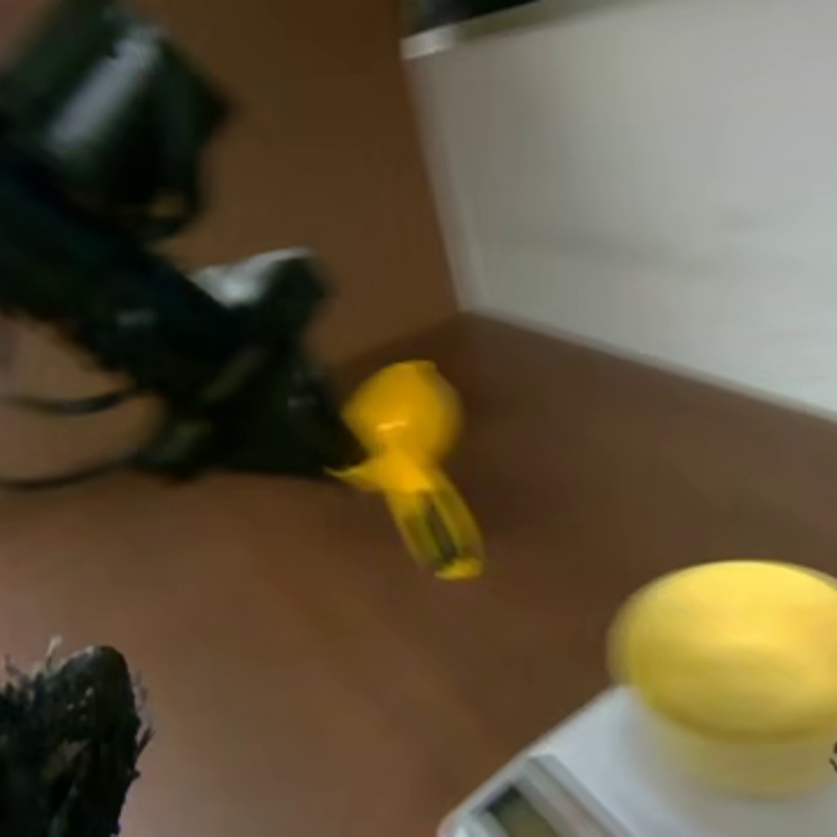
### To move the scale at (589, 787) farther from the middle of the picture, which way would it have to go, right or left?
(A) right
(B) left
A

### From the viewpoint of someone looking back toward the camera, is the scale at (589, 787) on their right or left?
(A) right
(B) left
B

